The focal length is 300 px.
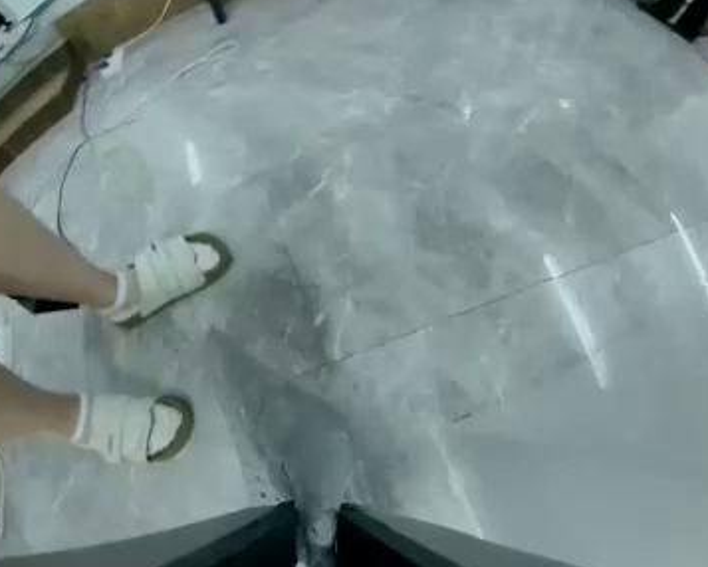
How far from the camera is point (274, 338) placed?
1.496 ft

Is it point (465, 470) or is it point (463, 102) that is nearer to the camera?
point (465, 470)

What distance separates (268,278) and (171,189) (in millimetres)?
334

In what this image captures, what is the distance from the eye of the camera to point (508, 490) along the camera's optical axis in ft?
1.179

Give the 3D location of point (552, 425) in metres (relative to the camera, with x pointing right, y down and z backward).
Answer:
(0.320, 0.204, -0.396)

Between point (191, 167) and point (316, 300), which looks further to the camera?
point (191, 167)

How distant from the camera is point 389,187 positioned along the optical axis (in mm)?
568

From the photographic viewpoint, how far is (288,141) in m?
0.627

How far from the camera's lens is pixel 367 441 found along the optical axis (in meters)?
0.393

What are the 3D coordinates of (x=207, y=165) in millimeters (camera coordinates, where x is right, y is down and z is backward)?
(-309, -270, -615)

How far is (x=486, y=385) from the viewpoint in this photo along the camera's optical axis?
42.4 cm

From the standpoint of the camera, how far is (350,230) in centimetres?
53.1

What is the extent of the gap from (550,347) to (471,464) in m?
0.229

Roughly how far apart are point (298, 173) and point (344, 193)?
104 mm

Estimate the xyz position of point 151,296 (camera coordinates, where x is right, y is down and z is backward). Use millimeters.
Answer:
(-333, 7, -438)

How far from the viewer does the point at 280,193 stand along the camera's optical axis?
0.570 m

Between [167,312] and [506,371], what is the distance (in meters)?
0.577

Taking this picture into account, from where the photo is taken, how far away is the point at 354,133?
630mm

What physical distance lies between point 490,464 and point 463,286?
11.12 inches

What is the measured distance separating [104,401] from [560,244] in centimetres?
82.3

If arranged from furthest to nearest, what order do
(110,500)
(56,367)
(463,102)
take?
(463,102)
(56,367)
(110,500)

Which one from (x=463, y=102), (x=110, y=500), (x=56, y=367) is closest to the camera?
(x=110, y=500)

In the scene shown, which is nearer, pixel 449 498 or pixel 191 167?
pixel 449 498
